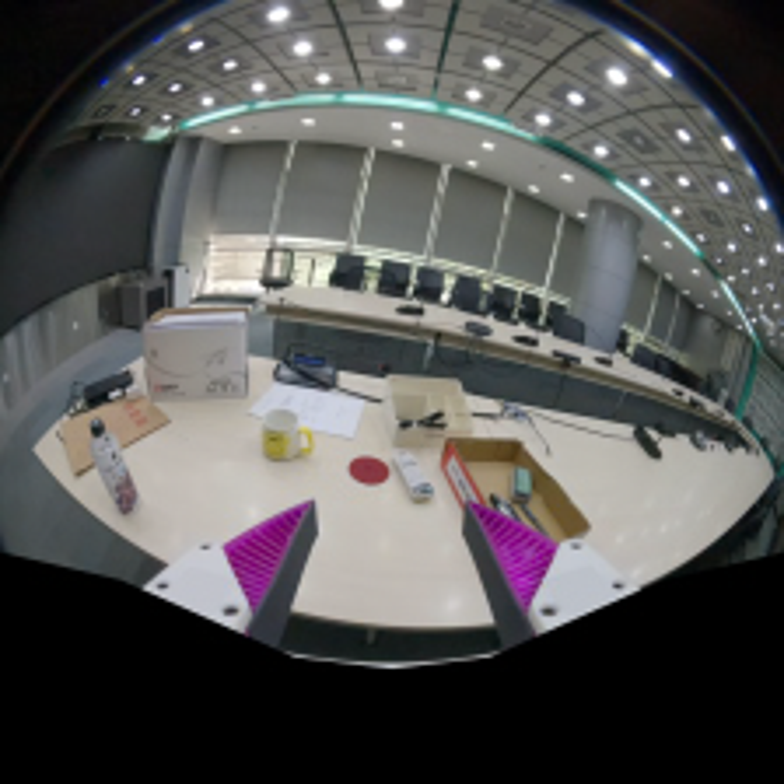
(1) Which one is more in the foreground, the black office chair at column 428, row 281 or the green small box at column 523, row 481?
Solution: Should be the green small box.
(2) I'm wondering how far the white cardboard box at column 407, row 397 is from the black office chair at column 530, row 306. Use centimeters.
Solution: About 572.3 centimetres, straight-line.
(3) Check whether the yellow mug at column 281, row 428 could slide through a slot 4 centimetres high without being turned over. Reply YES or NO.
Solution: NO
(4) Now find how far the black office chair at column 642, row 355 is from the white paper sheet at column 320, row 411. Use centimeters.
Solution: It comes to 427.2 centimetres.
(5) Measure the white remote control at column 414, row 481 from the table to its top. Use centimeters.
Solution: It's 2.9 centimetres tall.
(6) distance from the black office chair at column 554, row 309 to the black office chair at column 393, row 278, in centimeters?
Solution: Approximately 345.6 centimetres.
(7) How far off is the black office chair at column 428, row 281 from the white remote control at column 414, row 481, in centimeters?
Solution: Somewhere around 499.8 centimetres.
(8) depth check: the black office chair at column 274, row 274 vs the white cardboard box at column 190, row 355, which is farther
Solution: The more distant is the black office chair.
